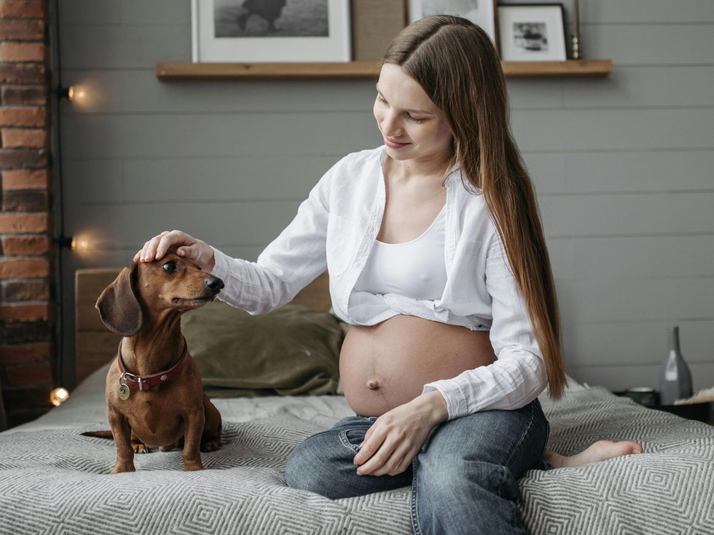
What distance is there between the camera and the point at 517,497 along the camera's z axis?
115cm

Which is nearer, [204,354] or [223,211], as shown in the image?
[204,354]

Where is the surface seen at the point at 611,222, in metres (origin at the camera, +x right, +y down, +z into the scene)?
(0.99, -0.18, 3.00)

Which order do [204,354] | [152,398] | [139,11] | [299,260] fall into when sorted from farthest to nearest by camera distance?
1. [139,11]
2. [204,354]
3. [299,260]
4. [152,398]

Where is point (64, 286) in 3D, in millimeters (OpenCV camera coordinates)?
(-1076, 72, 2967)

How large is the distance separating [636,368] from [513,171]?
72.1 inches

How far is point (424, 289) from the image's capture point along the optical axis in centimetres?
146

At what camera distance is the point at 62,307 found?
9.73 feet

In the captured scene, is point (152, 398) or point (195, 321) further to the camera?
point (195, 321)

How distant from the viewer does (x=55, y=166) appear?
293 centimetres

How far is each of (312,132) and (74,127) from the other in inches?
34.1

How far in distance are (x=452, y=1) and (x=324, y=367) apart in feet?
4.89

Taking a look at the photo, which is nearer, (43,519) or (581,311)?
(43,519)

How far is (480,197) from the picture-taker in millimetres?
1444

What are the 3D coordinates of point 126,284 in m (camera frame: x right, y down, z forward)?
(-0.38, 0.03, 1.31)

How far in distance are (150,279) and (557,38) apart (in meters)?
2.16

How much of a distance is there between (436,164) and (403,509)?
2.24 ft

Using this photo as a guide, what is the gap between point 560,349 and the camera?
55.6 inches

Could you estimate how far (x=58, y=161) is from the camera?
2.94 meters

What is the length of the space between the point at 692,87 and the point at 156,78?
2.06 metres

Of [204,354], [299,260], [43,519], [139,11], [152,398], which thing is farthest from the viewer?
[139,11]

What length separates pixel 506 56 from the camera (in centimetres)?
296

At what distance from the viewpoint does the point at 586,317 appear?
301 centimetres
